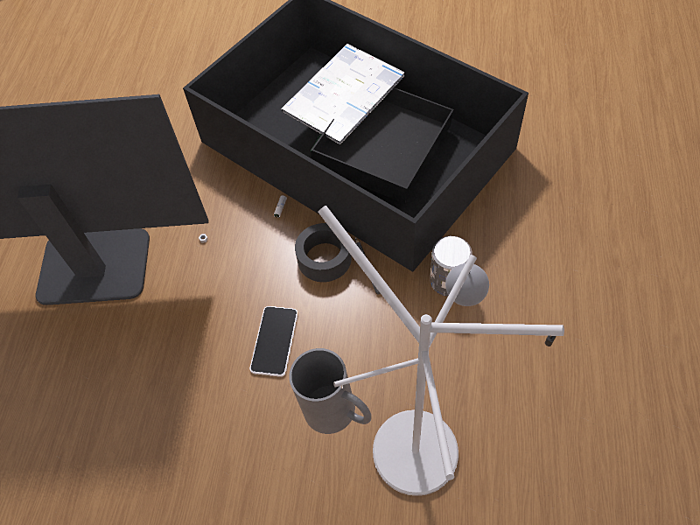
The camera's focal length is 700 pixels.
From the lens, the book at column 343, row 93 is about 155 cm away.
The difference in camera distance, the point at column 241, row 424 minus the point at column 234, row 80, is -33 cm.
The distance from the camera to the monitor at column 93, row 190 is 124 cm.
